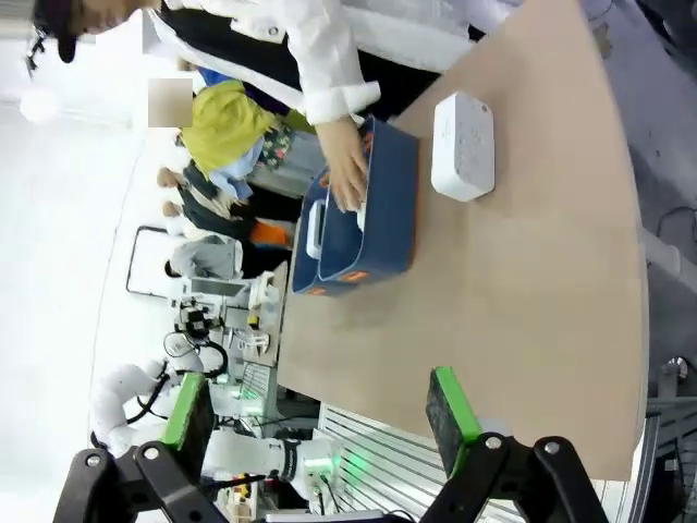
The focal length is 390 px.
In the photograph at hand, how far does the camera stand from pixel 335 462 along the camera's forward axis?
1.059 metres

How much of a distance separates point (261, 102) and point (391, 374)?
192.3cm

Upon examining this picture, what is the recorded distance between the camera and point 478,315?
466mm

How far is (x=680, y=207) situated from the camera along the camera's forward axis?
3.284 ft

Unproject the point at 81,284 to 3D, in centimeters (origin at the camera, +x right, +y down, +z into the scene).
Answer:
(-358.5, 21.1, 443.3)

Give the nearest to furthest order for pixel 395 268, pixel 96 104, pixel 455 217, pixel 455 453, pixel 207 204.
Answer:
pixel 455 453 → pixel 455 217 → pixel 395 268 → pixel 207 204 → pixel 96 104

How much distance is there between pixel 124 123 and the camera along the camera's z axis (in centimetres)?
496.7

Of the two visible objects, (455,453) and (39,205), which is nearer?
(455,453)

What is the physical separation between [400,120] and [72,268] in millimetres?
5292

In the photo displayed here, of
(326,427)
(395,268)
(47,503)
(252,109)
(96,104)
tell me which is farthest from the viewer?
(96,104)

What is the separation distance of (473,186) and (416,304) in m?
0.217

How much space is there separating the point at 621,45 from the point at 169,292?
543.4 centimetres

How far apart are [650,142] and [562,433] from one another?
1.395 metres

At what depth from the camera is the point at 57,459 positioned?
146.66 inches

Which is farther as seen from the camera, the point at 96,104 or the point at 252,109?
the point at 96,104

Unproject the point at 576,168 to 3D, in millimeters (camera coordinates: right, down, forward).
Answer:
(238, -105, 357)

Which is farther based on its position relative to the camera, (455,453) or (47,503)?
(47,503)

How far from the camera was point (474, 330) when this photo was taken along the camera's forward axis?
0.468 metres

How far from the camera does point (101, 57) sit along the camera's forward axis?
3.726m

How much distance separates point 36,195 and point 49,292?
1.409 meters

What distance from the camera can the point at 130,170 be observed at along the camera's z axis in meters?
5.019

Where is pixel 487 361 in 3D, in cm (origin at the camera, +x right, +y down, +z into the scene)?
(16.2, 10.8, 43.4)

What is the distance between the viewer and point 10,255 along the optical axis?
12.918 ft
